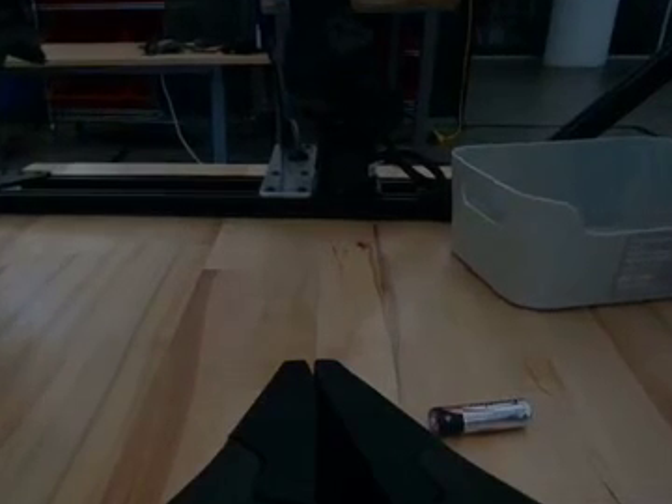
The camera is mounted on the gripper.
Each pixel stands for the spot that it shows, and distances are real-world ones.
Question: How far is pixel (245, 269) located from pixel (566, 27)?
Answer: Around 515.5 centimeters

Question: What is the distance between the camera and pixel (245, 269)?
Answer: Around 47.6 centimeters

Question: which one closer to camera, pixel (495, 14) or pixel (221, 336)?
Answer: Pixel (221, 336)

Question: Of pixel (566, 27) and pixel (75, 256), which has the smaller depth?
Answer: Pixel (75, 256)

